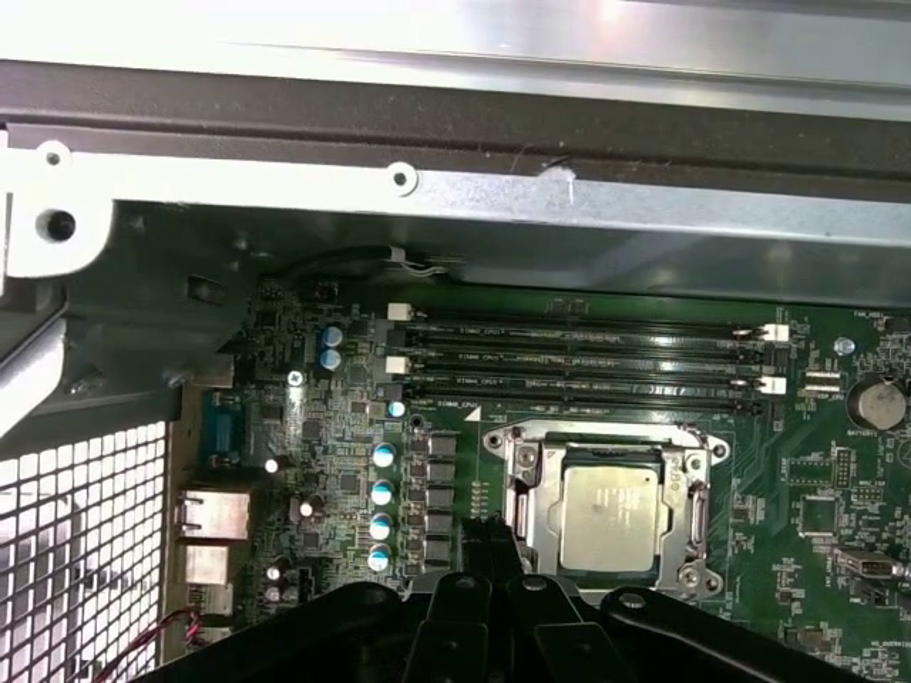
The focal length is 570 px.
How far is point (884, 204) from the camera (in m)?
0.085
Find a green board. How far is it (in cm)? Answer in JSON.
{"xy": [812, 527], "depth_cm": 23.7}
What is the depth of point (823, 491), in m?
0.237
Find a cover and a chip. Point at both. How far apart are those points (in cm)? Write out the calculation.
Cover: pixel (530, 497), depth: about 22.7 cm
Chip: pixel (614, 515), depth: about 22.6 cm
Difference across the image: about 3.5 cm
Depth difference = 22.7 - 22.6 = 0.1 cm
Straight-line distance = sqrt(difference across the image^2 + depth difference^2) = sqrt(3.5^2 + 0.1^2) = 3.5 cm
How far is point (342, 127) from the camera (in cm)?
8.1
